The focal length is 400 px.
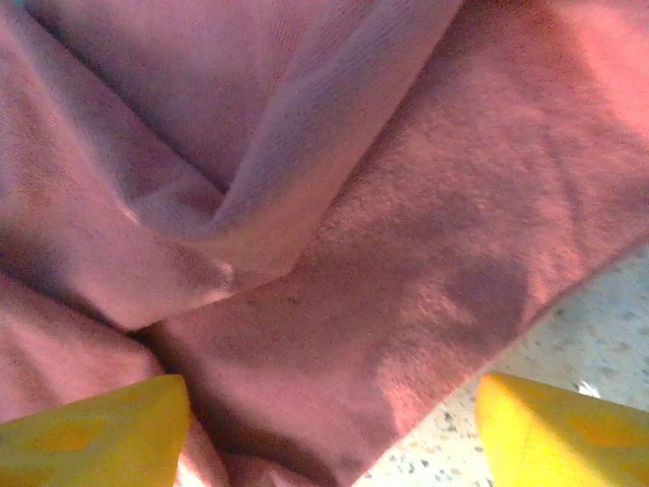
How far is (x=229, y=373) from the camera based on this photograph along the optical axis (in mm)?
112

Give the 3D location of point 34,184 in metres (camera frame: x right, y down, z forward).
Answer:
(-0.079, -0.017, 0.107)

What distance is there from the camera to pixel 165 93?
0.10 m

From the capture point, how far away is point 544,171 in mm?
84

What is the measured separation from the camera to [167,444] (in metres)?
0.08

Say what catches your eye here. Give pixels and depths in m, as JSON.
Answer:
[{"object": "pink cloth", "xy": [355, 304], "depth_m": 0.100}]

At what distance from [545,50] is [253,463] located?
12.4 centimetres

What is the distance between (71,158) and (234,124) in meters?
0.05

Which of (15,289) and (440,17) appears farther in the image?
(15,289)

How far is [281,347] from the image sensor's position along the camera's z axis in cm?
10.7

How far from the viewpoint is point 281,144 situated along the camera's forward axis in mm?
78

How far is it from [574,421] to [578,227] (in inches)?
1.55

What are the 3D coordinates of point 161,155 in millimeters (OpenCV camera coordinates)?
(-40, -23, 97)

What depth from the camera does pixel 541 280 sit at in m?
0.09

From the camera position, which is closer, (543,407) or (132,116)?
(543,407)

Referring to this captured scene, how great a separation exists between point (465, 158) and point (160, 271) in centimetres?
7.8

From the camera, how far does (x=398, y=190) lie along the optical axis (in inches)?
3.63

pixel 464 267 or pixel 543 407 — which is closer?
pixel 543 407
